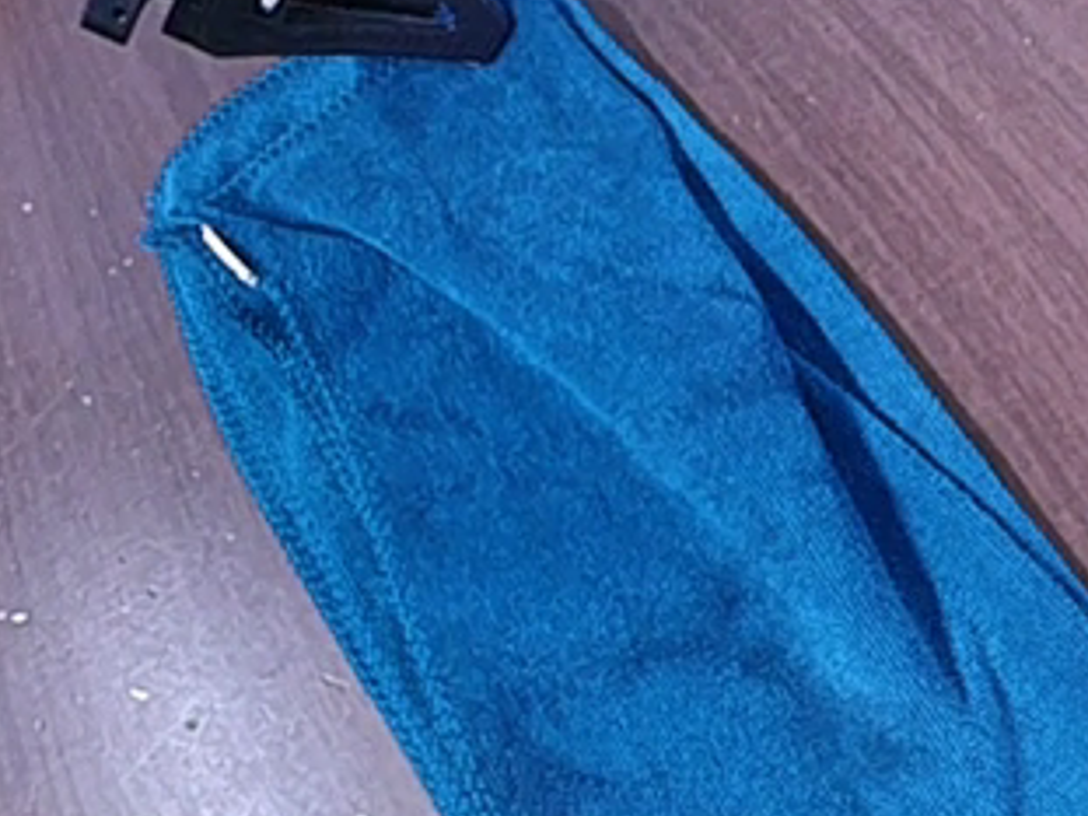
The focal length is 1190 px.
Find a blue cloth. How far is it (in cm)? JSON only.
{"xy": [813, 786], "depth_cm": 23.1}
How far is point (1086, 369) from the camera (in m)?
0.251
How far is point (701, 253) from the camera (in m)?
0.264
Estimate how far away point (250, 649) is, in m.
0.287
